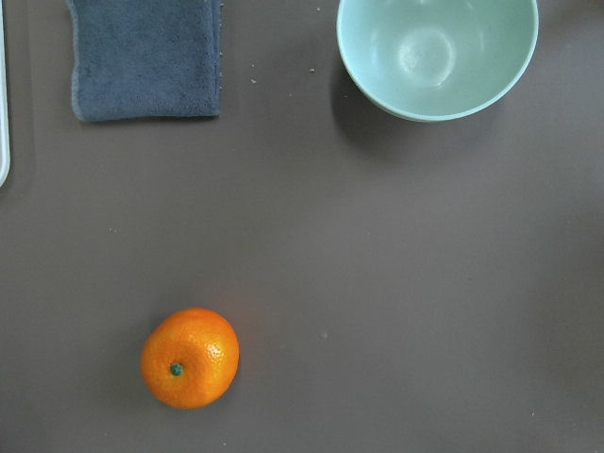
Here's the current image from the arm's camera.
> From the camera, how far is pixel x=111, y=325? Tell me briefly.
The camera is 37.4 cm from pixel x=111, y=325.
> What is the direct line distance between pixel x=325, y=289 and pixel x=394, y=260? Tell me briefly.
Best guess: 6.1 cm.
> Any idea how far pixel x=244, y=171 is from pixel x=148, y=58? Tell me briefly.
roughly 12.4 cm
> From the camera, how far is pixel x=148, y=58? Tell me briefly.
36.5 cm or so.
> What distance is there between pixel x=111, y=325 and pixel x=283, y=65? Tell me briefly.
26.4 cm
